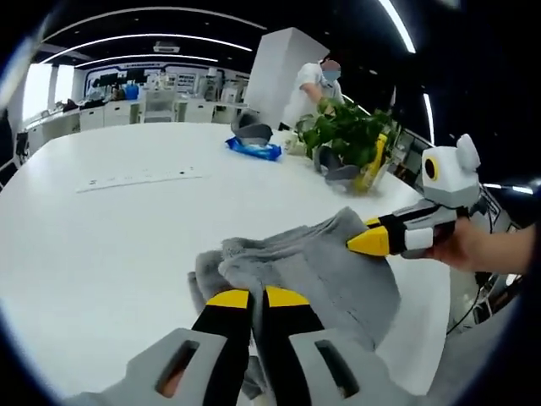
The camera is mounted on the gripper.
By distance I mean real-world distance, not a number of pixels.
how far between pixel (322, 237) and pixel (240, 253)
Answer:
8.7 cm.
Tell me the distance between the camera and pixel (307, 223).
Answer:
31.0 cm.
Say the depth of the grey towel seen at (330, 271).
Answer:
14.3 cm.
Is pixel (205, 256) nearer the camera than pixel (202, 172), or is it the reverse?
Answer:
Pixel (205, 256).
